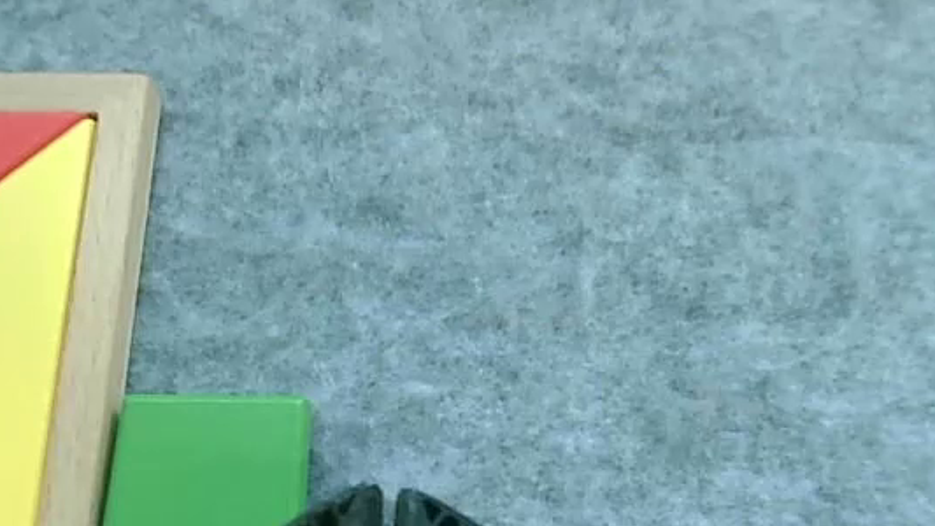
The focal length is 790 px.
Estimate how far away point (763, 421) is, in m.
0.157
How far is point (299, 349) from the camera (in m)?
0.162
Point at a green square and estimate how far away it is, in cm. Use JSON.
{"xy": [207, 470], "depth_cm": 14.5}
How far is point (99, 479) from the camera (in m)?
0.147
